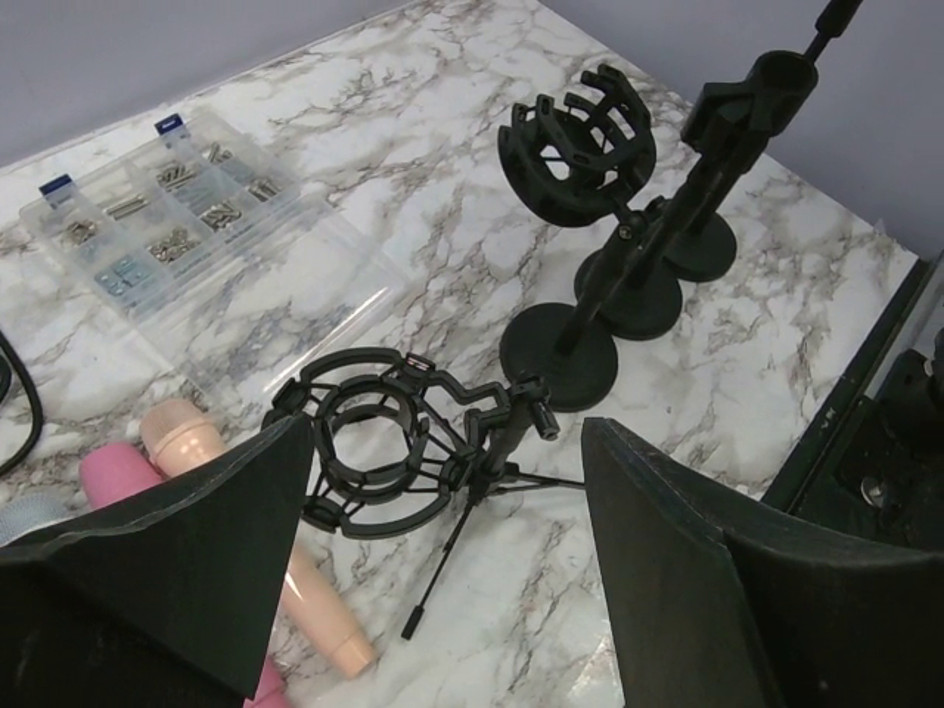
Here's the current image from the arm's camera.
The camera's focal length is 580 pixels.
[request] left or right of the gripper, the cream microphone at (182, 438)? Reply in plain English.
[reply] To bring the tool in line with the cream microphone at (182, 438), nudge it left.
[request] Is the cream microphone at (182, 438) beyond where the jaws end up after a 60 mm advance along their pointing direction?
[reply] yes
